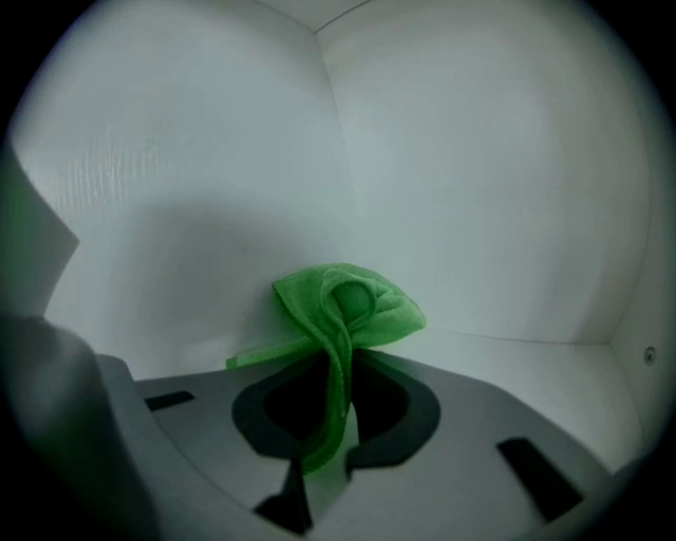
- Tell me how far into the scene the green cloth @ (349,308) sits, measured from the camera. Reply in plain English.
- The camera is separated from the green cloth @ (349,308) by 91 millimeters.
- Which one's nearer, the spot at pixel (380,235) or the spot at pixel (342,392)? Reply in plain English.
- Between the spot at pixel (342,392) and the spot at pixel (380,235), the nearer to the camera turns out to be the spot at pixel (342,392).
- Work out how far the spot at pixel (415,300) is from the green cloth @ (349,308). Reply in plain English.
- Straight-line distance, the spot at pixel (415,300) to the green cloth @ (349,308): 100 millimeters.
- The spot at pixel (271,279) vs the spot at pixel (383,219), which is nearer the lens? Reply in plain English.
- In the depth comparison of the spot at pixel (271,279) and the spot at pixel (383,219), the closer one is the spot at pixel (271,279).
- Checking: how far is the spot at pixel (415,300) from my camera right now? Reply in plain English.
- The spot at pixel (415,300) sits 157 millimeters from the camera.
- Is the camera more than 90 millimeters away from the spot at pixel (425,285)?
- Yep
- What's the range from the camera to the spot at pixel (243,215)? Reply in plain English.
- From the lens, the spot at pixel (243,215) is about 81 millimeters away.
